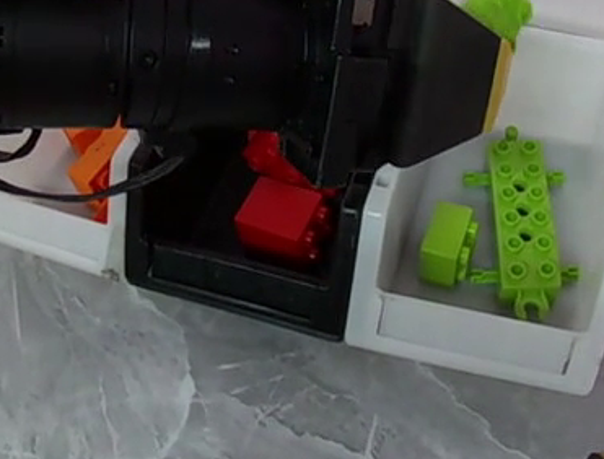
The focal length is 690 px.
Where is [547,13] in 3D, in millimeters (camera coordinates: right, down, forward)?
(193, -163, 486)

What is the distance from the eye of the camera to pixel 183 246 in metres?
0.341

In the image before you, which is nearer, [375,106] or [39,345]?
[375,106]

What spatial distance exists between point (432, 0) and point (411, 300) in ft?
0.476

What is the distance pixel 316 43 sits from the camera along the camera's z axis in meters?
0.206

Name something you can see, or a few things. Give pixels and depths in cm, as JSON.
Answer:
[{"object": "reds", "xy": [282, 217], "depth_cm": 35.7}]

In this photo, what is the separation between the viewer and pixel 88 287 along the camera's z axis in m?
0.390

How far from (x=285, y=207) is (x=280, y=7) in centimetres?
16.7

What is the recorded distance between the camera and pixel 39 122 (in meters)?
0.189

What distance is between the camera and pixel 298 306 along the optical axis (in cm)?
32.6

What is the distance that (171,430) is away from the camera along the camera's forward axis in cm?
33.4

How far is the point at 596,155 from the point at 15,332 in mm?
357

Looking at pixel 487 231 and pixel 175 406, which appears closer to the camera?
pixel 175 406

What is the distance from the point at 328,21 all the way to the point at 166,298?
0.728ft

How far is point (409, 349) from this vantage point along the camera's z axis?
1.016 feet

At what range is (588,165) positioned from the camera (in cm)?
38.4

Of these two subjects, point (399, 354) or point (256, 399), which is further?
point (256, 399)

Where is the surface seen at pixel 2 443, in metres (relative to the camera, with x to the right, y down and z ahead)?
(-0.163, 0.122, 0.337)
